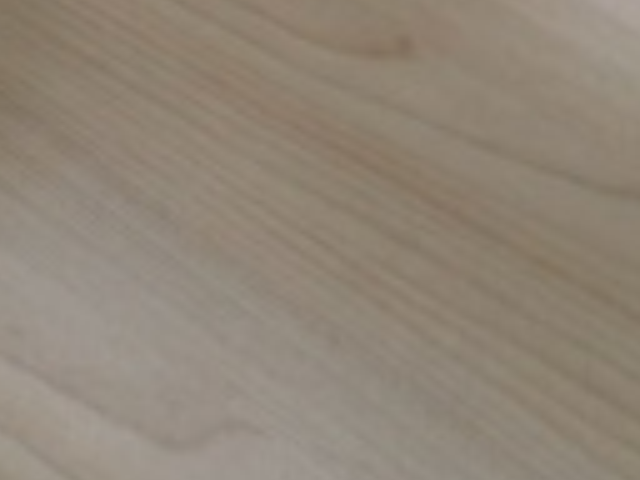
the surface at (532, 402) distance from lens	8.8 inches
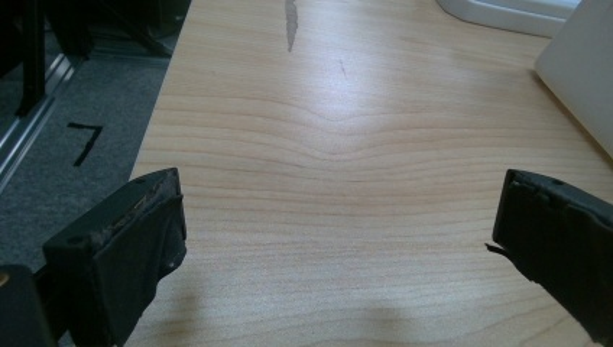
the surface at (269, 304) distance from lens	4.2 inches
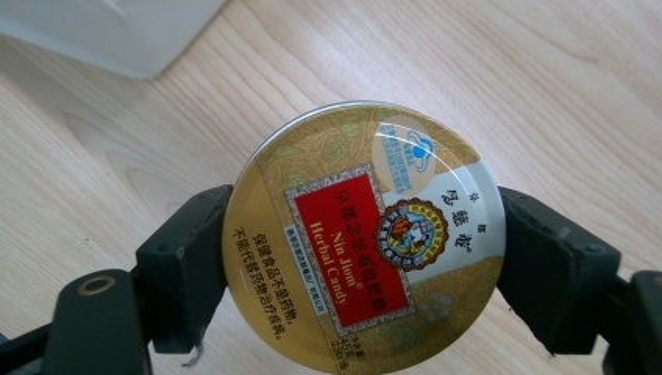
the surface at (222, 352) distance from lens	7.9 inches
